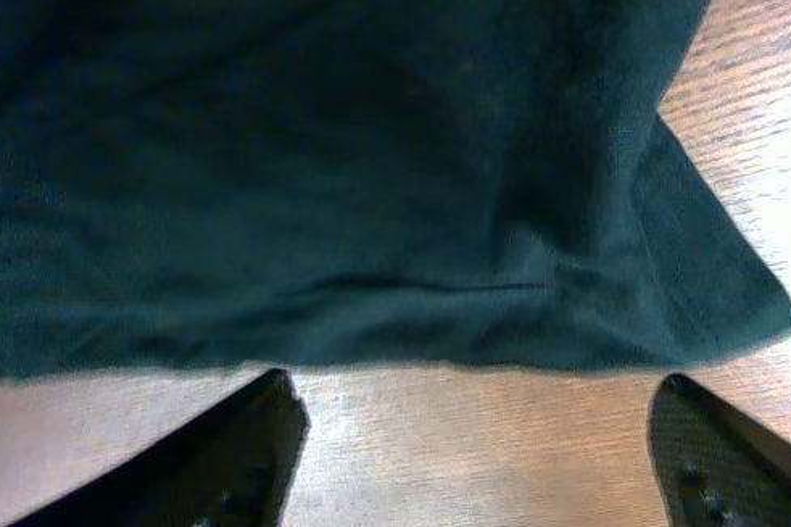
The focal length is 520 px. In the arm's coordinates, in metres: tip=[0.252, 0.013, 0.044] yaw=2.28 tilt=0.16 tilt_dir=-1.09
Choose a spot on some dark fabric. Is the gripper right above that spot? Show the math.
Dark fabric: pixel (326, 161)
Spot straight below the gripper: (505, 283)
Error right in the picture ≈ -0.050 m
Error up in the picture ≈ 0.032 m
Picture right, in the arm's axes = (cos(yaw), sin(yaw)) = (cos(2.28), sin(2.28)) = (-0.651, 0.759)
Picture up, in the arm's axes = (-sin(yaw), cos(yaw)) = (-0.759, -0.651)
Move = error right × picture right + error up × picture up = -0.050 × (-0.651, 0.759) + 0.032 × (-0.759, -0.651) = (0.008, -0.059) m
Target = tip + move = (0.252, 0.013) + (0.008, -0.059) = (0.260, -0.046) m
Length of the move = √(0.008² + (-0.059)²) = 0.060 m
Lined up (within 0.02 m)? 0.060 ≥ 0.02, so no
